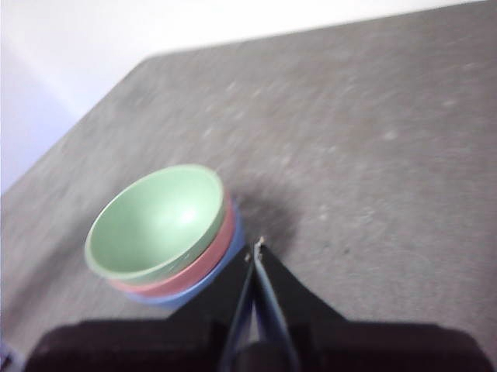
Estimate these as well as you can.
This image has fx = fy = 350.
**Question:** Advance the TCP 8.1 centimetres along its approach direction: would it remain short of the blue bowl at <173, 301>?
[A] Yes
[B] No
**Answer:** A

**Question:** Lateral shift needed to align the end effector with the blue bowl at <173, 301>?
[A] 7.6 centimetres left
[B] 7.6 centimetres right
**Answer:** A

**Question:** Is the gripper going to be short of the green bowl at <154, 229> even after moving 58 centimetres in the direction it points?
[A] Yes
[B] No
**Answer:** B

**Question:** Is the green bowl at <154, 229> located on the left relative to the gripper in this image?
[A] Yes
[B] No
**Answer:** A

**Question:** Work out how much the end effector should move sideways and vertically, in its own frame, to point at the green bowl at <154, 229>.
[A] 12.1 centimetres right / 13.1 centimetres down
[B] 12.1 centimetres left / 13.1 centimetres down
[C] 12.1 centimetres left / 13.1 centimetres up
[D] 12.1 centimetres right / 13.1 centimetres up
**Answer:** B

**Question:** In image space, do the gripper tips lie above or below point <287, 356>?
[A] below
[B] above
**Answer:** B

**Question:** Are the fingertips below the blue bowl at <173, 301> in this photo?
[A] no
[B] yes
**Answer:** A

